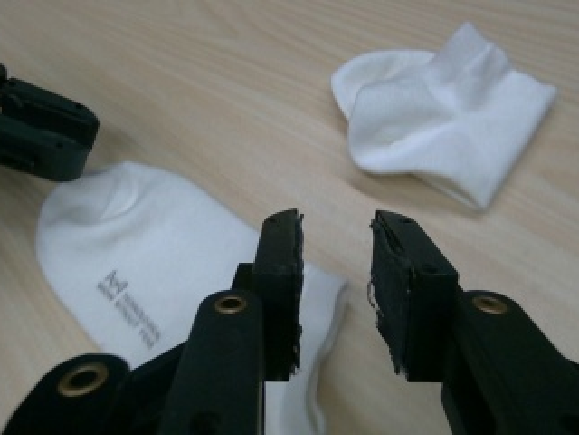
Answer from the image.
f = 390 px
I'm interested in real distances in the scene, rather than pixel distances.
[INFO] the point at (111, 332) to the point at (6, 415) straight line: 4.9 centimeters
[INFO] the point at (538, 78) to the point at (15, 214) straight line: 29.0 centimeters
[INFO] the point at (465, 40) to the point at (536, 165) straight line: 6.9 centimeters
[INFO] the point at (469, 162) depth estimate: 16.9 centimeters
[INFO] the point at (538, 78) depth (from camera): 20.8 centimeters
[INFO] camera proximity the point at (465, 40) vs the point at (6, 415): The point at (6, 415)
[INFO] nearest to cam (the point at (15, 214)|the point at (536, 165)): The point at (536, 165)
